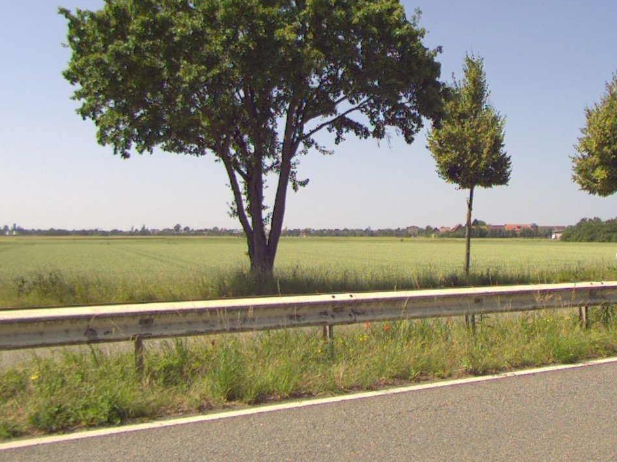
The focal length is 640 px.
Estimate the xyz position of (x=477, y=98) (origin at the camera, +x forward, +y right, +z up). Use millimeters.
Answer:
(27298, 7279, 5497)

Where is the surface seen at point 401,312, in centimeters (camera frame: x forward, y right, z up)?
(709, 103, -86)

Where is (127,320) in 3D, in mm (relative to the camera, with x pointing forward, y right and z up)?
(5775, -1588, -760)

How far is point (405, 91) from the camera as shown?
22.1 meters

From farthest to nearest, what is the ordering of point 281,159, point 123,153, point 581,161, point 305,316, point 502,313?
point 581,161 > point 281,159 > point 123,153 > point 502,313 > point 305,316

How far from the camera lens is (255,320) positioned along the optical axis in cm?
628

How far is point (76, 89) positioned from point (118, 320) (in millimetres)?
16927

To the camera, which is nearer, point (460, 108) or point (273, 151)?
point (273, 151)

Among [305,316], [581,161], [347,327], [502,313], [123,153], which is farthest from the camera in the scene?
[581,161]

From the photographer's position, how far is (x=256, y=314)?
6.34m

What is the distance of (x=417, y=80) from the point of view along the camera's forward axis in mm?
19944

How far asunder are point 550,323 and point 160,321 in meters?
4.36

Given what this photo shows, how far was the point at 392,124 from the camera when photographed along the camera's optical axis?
21.6 m

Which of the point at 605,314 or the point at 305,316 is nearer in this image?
the point at 305,316

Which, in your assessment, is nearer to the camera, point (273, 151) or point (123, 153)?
point (123, 153)

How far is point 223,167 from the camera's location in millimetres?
20601

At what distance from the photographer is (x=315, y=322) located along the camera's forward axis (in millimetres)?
6999

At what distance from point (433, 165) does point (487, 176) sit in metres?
2.51

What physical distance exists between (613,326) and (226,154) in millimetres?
13795

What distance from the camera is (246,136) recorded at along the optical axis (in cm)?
2331

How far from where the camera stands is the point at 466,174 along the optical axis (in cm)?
2645

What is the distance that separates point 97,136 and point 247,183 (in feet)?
16.0

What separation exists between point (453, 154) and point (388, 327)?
1931 centimetres
